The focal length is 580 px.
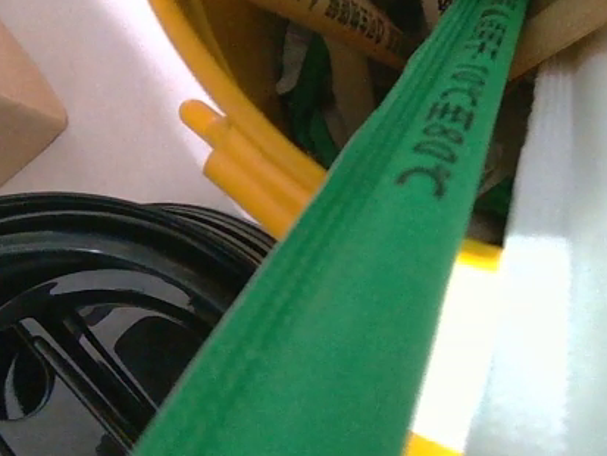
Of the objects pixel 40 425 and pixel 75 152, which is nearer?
pixel 40 425

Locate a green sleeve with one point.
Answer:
(349, 330)

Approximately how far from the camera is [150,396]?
3.77 inches

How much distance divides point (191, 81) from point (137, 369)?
3.63 inches

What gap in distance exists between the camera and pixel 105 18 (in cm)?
16.6

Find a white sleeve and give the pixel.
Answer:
(585, 330)

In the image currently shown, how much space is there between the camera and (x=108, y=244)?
0.293ft

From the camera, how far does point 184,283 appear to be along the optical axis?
90 mm

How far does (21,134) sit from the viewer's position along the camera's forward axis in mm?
152

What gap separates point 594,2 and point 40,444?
10.9 cm

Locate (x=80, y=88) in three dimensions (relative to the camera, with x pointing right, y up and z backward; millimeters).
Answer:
(-63, 39, -166)

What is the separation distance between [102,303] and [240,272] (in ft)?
0.084

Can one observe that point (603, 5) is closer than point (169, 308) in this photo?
Yes

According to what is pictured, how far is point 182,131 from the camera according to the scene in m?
0.162

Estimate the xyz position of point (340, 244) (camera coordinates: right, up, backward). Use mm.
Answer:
(3, -1, -42)

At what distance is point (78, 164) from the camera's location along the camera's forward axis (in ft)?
0.542

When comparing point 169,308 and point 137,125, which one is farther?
point 137,125

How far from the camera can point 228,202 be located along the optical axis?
0.526 feet

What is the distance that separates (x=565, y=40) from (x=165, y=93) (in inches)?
4.49
